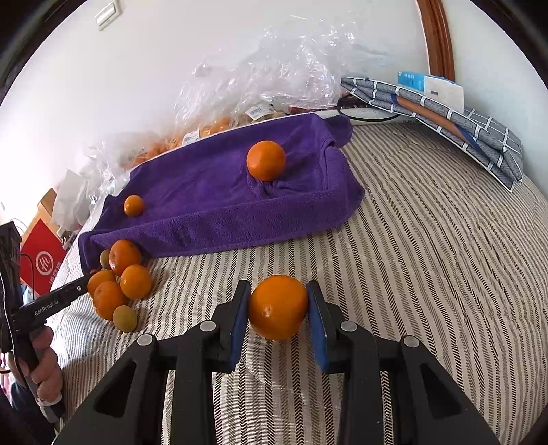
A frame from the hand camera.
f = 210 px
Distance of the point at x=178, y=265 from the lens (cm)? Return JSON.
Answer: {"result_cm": 18.2}
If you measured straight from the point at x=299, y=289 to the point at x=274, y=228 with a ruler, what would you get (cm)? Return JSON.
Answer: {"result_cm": 6.2}
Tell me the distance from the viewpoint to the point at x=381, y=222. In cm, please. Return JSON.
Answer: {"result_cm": 15.8}
